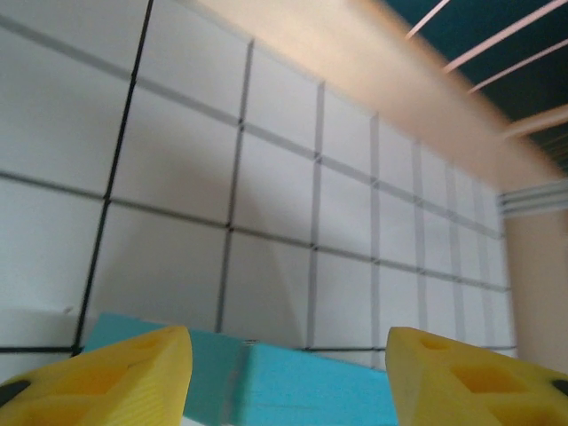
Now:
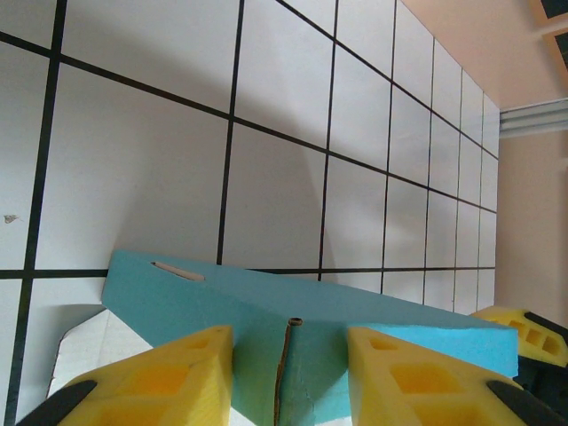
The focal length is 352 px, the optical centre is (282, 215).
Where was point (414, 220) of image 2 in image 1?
[407, 300]
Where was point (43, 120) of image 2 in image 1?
[96, 238]
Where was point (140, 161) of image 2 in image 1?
[159, 262]
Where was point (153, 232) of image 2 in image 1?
[165, 314]
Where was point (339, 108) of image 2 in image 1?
[324, 208]
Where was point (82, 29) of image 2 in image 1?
[126, 177]
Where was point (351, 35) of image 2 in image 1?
[334, 150]
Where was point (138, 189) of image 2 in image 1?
[156, 282]
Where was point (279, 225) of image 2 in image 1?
[270, 308]
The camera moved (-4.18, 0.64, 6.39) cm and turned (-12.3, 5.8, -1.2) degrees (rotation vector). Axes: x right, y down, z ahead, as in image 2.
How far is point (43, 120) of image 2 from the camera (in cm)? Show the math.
Match in image 1: (96, 238)
Lens distortion: small
With the camera's turn undone = (96, 238) rotated by (12.3, -5.8, 1.2) degrees = (46, 156)
Shift in y = 156 - 120 = 36 px
Pixels from centre = 156 - 215 = -59 px
Depth = (focal length * move down - pixels from centre * move ahead) / shift = (352 * 0.64 - (-59) * 6.39) / 36 = (225.28 - (-377.01)) / 36 = 602.29 / 36 = 16.7 cm
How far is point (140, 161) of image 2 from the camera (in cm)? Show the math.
Match in image 1: (159, 262)
Lens distortion: small
With the camera's turn undone = (159, 262) rotated by (12.3, -5.8, 1.2) degrees = (118, 183)
Shift in x = 118 - 140 = -22 px
Pixels from centre = 118 - 282 = -164 px
Depth = (focal length * move right - pixels from centre * move ahead) / shift = (352 * (-4.18) - (-164) * 6.39) / (-22) = (-1471.36 - (-1047.96)) / (-22) = -423.4 / (-22) = 19.2 cm
